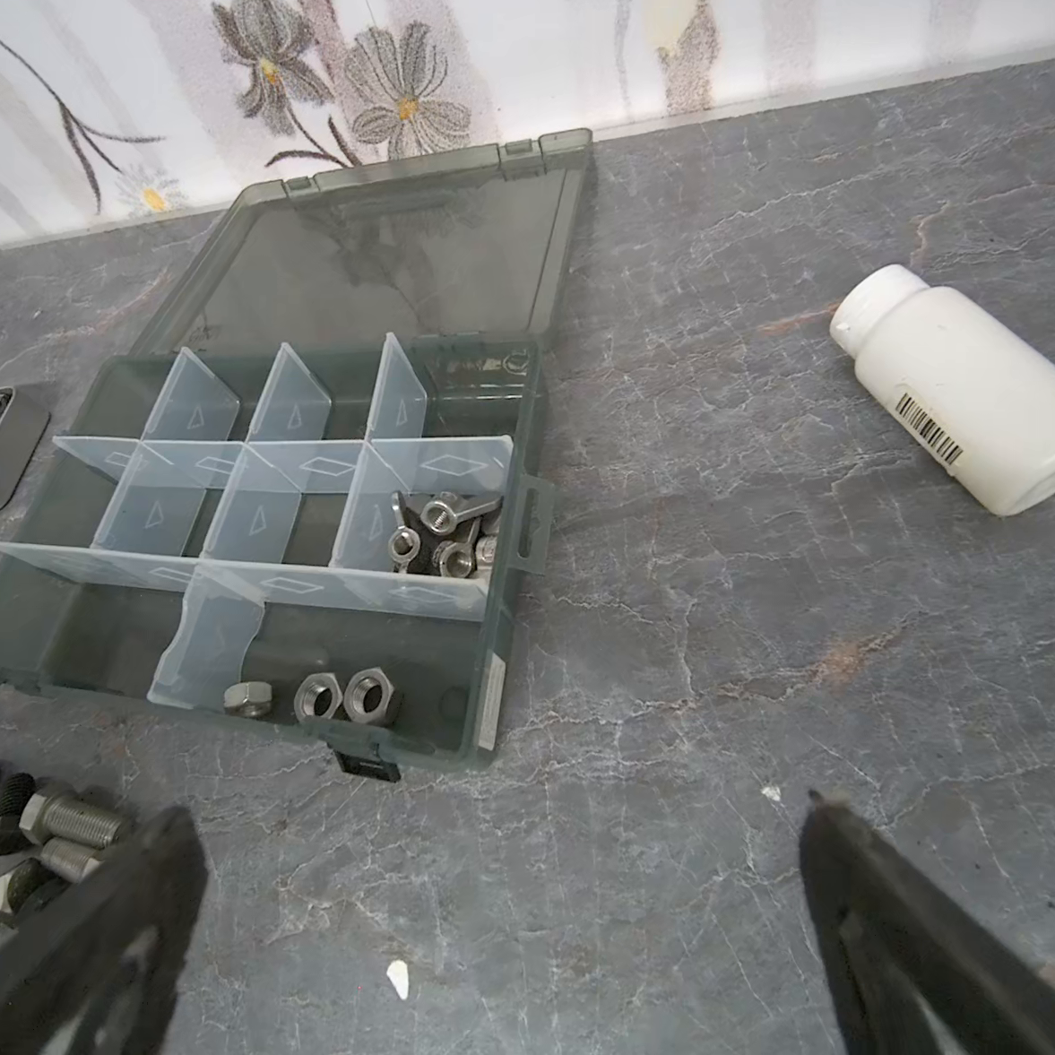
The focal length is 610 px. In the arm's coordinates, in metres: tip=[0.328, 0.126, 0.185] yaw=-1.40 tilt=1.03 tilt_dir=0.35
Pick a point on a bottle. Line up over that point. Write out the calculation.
Bottle: at (977, 398)
Where the gripper would land: (623, 877)
Offset right in the picture ≈ 0.157 m
Offset up in the picture ≈ 0.150 m
Picture right, in the arm's axes = (cos(yaw), sin(yaw)) = (cos(-1.40), sin(-1.40)) = (0.170, -0.985)
Picture up, in the arm's axes = (-sin(yaw), cos(yaw)) = (0.985, 0.170)
Move = offset right · picture right + offset up · picture up = 0.157 · (0.170, -0.985) + 0.150 · (0.985, 0.170) = (0.174, -0.129) m
Target = tip + move = (0.328, 0.126) + (0.174, -0.129) = (0.502, -0.003) m
Length of the move = √(0.174² + (-0.129)²) = 0.217 m
Lined up before moving (within 0.02 m)? 0.217 ≥ 0.02, so no
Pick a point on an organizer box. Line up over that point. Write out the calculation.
Organizer box: at (103, 631)
Where the gripper would land: (623, 877)
Offset right in the picture ≈ -0.294 m
Offset up in the picture ≈ 0.118 m
Picture right, in the arm's axes = (cos(yaw), sin(yaw)) = (cos(-1.40), sin(-1.40)) = (0.170, -0.985)
Picture up, in the arm's axes = (-sin(yaw), cos(yaw)) = (0.985, 0.170)
Move = offset right · picture right + offset up · picture up = -0.294 · (0.170, -0.985) + 0.118 · (0.985, 0.170) = (0.066, 0.310) m
Target = tip + move = (0.328, 0.126) + (0.066, 0.310) = (0.394, 0.436) m
Length of the move = √(0.066² + 0.310²) = 0.317 m
Lined up before moving (within 0.02 m)? 0.317 ≥ 0.02, so no
